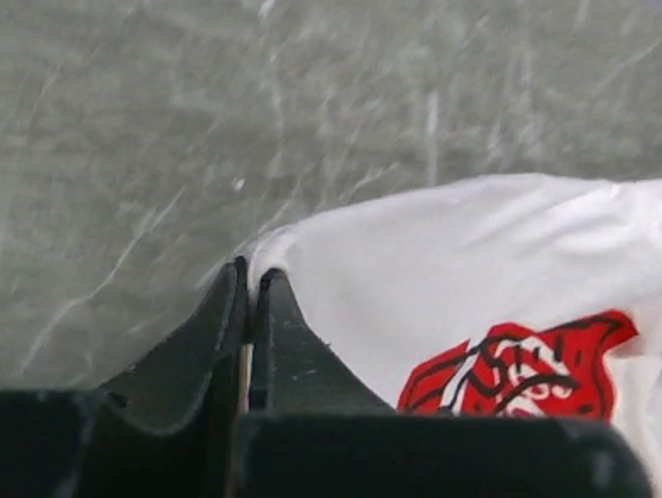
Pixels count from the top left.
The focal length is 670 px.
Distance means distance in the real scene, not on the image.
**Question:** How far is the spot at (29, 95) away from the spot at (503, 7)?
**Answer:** 14.6 in.

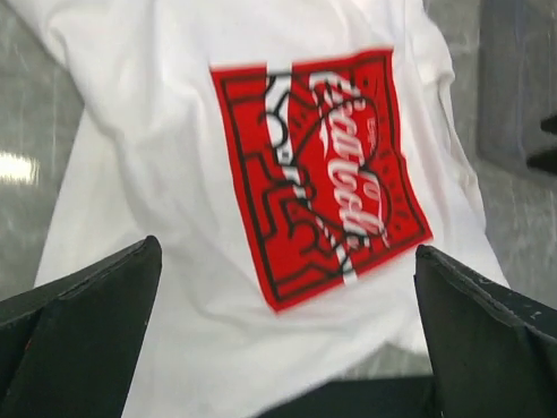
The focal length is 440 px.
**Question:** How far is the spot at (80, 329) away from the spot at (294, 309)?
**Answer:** 15.0 in.

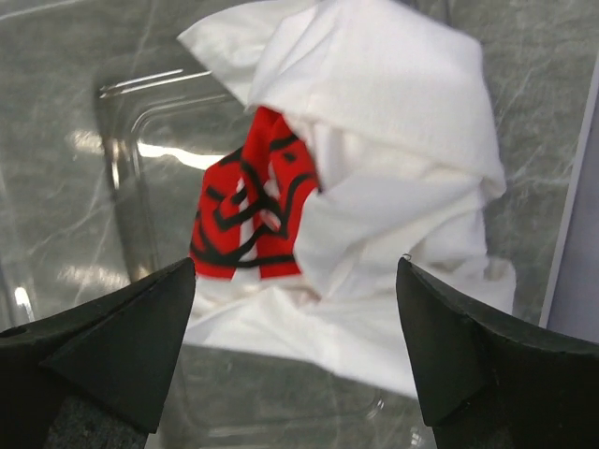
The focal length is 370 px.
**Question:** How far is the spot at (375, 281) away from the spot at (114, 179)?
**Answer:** 9.7 in.

